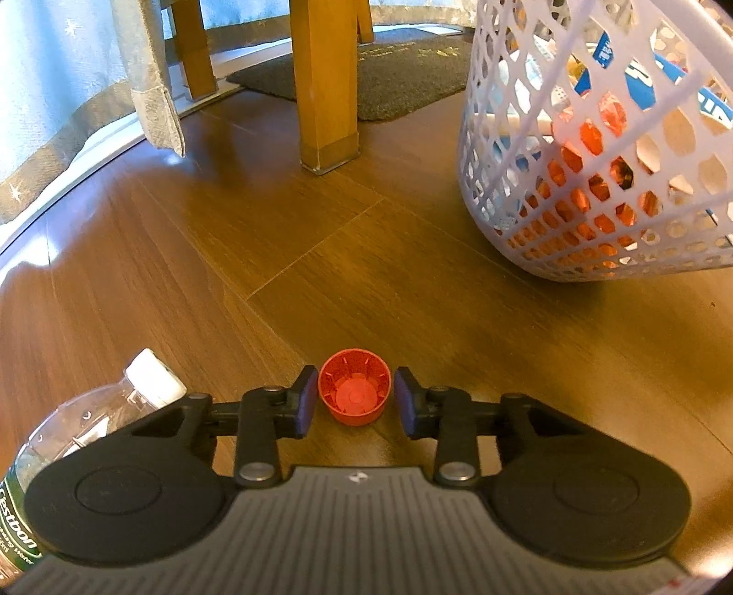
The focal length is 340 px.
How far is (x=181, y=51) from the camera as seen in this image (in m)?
0.380

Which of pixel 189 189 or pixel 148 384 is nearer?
pixel 148 384

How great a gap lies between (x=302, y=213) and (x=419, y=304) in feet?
0.428

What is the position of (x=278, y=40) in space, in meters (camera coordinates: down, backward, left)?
(-0.503, -0.518, 0.165)

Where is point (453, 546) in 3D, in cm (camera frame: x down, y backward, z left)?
(4.0, -4.0, -1.5)

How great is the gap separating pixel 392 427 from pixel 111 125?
637mm

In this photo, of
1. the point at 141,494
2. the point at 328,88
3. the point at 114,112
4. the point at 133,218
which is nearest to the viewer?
the point at 141,494

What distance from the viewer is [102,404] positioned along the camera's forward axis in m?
0.136

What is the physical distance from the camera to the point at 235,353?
8.20 inches

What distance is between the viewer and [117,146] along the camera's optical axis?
39.0cm

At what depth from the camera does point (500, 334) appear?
8.35 inches

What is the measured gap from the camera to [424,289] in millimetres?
234

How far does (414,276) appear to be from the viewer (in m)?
0.242

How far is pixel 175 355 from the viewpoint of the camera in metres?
0.206

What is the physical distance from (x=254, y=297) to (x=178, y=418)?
159mm

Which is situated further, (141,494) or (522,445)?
(522,445)

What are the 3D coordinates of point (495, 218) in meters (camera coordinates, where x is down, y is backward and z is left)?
(-0.046, -0.195, -0.084)

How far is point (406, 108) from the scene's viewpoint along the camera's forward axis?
39.8cm

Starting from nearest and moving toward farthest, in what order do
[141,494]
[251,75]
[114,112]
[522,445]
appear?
[141,494] < [522,445] < [114,112] < [251,75]

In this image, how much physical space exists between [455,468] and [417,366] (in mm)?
143

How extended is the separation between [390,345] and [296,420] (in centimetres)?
12.2

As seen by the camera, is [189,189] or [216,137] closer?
[189,189]

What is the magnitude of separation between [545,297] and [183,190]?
0.360m
